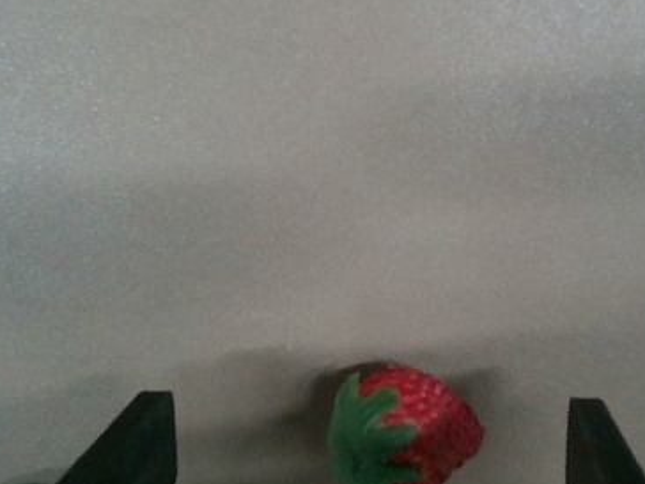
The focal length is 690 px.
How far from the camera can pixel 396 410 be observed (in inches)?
6.06

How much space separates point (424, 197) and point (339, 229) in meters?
0.022

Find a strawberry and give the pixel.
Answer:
(403,435)

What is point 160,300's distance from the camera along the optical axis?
175mm

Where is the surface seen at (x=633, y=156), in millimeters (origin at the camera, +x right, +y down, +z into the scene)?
(79, -21, 165)

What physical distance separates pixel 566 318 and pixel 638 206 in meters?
0.034

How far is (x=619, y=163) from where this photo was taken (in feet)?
0.543

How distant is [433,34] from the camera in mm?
162

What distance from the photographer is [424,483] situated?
0.501ft

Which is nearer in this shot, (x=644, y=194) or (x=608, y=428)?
(x=608, y=428)

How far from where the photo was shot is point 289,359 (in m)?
0.176

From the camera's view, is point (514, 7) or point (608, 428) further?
point (514, 7)

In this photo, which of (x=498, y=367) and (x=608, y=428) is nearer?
(x=608, y=428)

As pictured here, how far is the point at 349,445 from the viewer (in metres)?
0.156

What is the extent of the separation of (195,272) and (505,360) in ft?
0.265

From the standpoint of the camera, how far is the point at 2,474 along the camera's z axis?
183 mm

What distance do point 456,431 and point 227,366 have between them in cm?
5.8

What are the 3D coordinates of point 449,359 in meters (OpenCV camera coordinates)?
(0.032, 0.030, 0.175)
